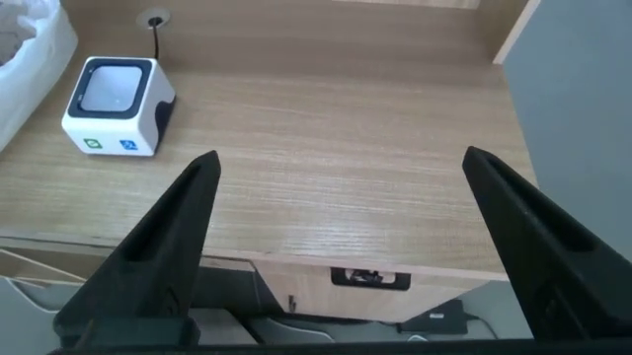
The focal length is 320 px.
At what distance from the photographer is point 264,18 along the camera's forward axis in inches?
21.94

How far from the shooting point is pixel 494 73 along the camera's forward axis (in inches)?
19.54

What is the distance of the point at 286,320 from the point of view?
37.44 inches

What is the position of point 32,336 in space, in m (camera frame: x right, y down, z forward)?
(-0.809, 0.459, 0.916)

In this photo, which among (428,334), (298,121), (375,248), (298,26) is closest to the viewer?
(375,248)

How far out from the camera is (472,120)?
1.465 ft

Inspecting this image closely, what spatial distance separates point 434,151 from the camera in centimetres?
41.7

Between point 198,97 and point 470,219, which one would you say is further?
point 198,97

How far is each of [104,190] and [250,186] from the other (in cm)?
17.2

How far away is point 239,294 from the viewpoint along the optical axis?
3.227ft

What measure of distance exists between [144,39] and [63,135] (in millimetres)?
205

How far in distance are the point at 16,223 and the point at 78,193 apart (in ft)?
0.221

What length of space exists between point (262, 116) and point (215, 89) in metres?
0.088

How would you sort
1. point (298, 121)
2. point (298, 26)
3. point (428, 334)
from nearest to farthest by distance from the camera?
point (298, 121) < point (298, 26) < point (428, 334)

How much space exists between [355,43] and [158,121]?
32.3 centimetres

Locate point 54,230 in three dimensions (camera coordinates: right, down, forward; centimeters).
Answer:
(-28.8, 6.0, 35.4)

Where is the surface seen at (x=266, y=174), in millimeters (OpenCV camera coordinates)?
(-60, -3, 394)

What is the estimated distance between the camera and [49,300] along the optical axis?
967 mm

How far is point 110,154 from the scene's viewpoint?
1.327 feet

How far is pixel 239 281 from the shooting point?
1.002 m

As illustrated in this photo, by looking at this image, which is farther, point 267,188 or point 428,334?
point 428,334

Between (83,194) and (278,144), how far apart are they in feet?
0.777

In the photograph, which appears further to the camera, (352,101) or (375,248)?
(352,101)
